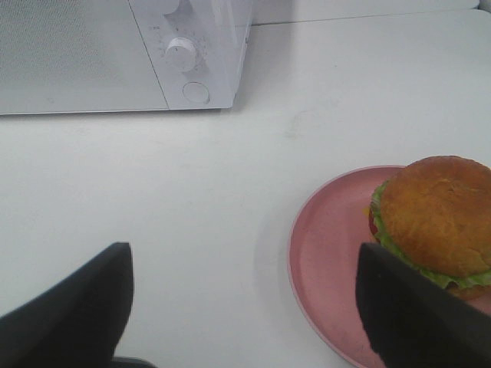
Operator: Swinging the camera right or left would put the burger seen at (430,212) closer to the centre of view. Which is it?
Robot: Right
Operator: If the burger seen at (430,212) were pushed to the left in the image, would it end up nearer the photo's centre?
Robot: Yes
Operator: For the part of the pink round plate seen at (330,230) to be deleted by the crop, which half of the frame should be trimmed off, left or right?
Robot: Right
